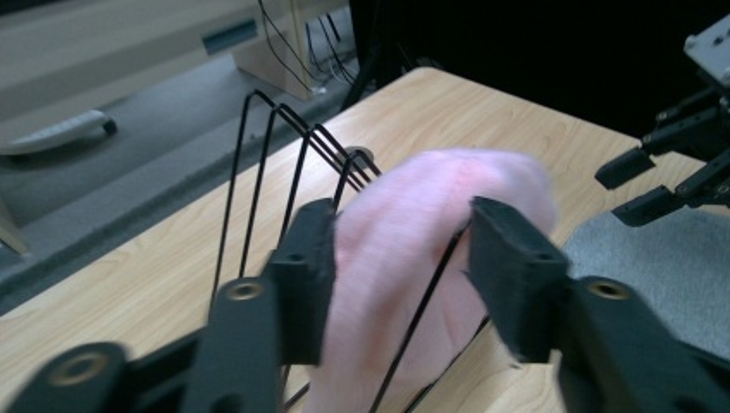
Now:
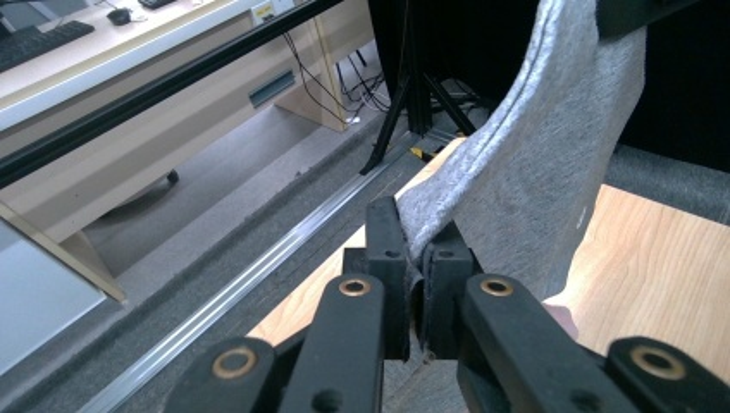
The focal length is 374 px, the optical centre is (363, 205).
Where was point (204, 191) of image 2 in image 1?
[143, 146]
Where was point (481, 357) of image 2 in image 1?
on the gripper
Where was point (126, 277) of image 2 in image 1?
[34, 229]
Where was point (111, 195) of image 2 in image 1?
[17, 123]
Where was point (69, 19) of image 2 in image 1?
out of view
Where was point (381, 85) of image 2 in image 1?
[352, 60]
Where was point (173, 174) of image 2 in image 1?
[110, 124]
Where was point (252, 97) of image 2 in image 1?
[205, 40]
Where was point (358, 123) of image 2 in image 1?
[324, 93]
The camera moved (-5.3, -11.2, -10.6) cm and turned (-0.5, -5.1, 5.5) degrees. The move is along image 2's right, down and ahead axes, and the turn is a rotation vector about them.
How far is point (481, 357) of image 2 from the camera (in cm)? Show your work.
Match in image 1: it moves with the camera, so can't triangulate
Depth by eye: about 6.8 cm
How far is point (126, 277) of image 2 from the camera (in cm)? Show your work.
Match in image 1: (34, 229)
Lens distortion: small
Without the rotation = (34, 229) rotated by (0.5, 5.1, -5.5) degrees = (92, 252)
Parallax in x = 92 - 126 = -34 px
Pixels from centre = 92 - 363 = -271 px
Depth = (focal length * move right - pixels from centre * move ahead) / parallax = (374 * (-5.3) - (-271) * (-10.6)) / (-34) = (-1982.2 - 2872.6) / (-34) = -4854.8 / (-34) = 142.8 cm
